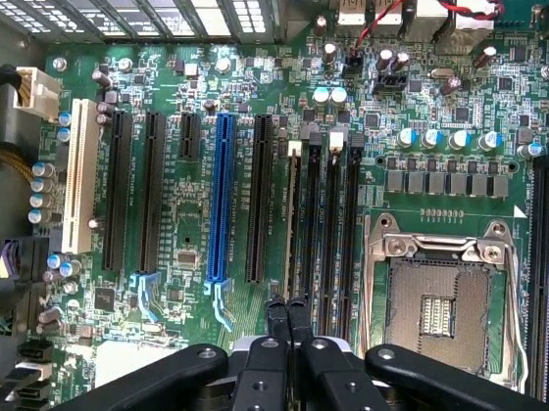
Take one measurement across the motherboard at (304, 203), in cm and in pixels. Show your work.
True size ≈ 27.0 cm
Endpoints: (31, 211), (533, 197)
Size in the image = √((533 - 31)² + (211 - 197)²) = 502 px
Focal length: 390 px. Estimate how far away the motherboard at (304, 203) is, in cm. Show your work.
Depth = focal length × true size / size in the image = 390 × 27.0 / 502 = 21.0 cm
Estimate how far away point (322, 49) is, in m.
0.21
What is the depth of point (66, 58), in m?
0.23
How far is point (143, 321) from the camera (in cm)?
21.8
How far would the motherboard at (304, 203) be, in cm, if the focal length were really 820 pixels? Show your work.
Depth = focal length × true size / size in the image = 820 × 27.0 / 502 = 44.1 cm
